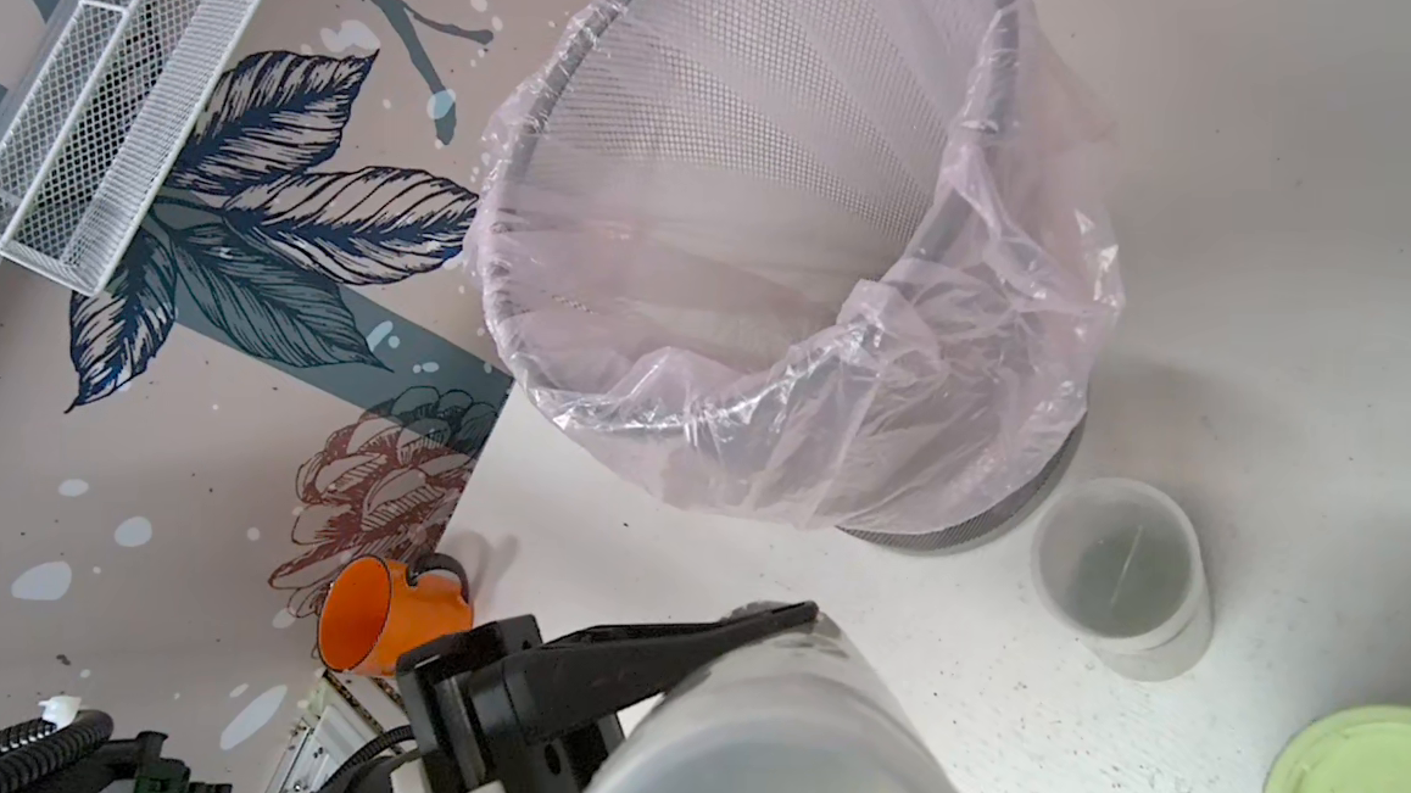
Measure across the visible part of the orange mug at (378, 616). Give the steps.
Physical span ≈ 11.8 cm
Edge pixels: (319, 620), (471, 611)
Span in pixels = √((471 - 319)² + (620 - 611)²) = 152 px
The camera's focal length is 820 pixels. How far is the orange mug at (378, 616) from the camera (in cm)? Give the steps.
Distance from the camera = focal length × physical span / span in pixels = 820 × 11.8 / 152 = 63.7 cm
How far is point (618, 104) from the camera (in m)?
0.40
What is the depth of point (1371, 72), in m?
0.46
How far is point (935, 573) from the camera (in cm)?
50.6
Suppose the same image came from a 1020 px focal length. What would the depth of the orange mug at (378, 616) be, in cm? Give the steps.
Distance from the camera = focal length × physical span / span in pixels = 1020 × 11.8 / 152 = 79.2 cm
